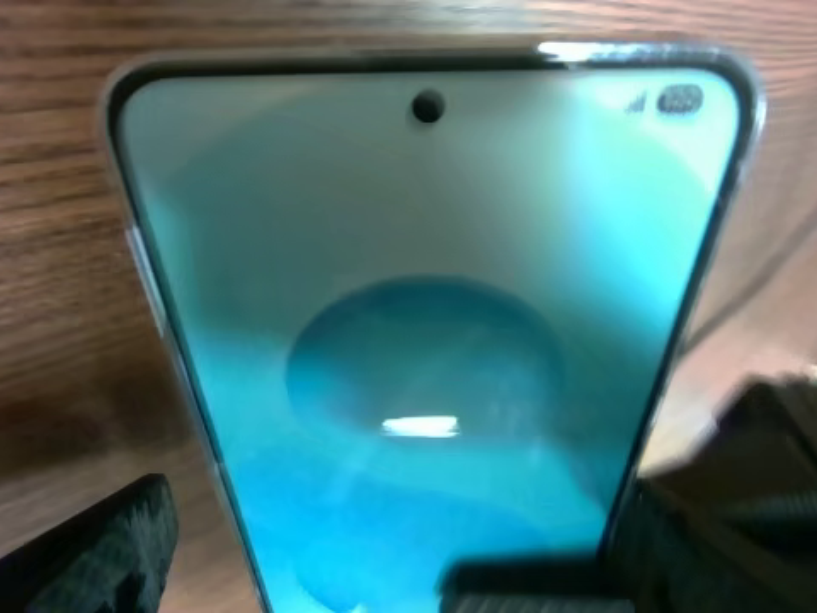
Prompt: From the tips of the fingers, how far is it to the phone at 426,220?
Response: 5.4 cm

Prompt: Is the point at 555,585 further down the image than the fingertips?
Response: yes

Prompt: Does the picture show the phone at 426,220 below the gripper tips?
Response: no

